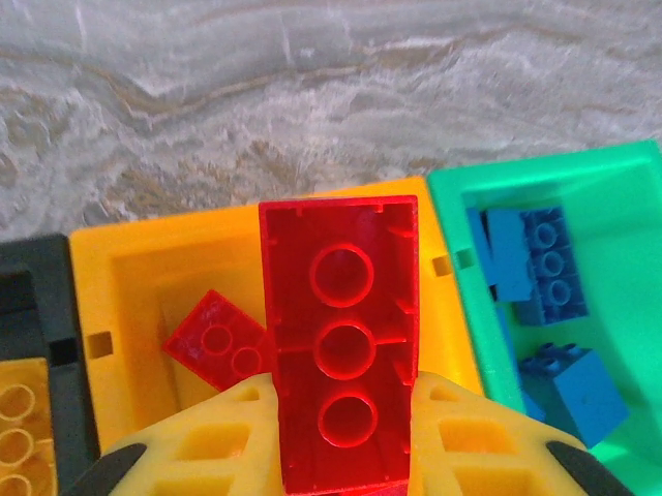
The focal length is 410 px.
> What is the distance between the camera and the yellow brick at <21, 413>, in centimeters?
15.1 cm.
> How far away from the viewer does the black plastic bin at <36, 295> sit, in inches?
4.5 in.
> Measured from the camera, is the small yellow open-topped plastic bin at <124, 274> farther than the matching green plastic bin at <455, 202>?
No.
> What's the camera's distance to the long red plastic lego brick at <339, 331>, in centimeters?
8.6 cm.
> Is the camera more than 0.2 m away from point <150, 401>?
No.
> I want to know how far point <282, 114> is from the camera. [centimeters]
22.7 cm.
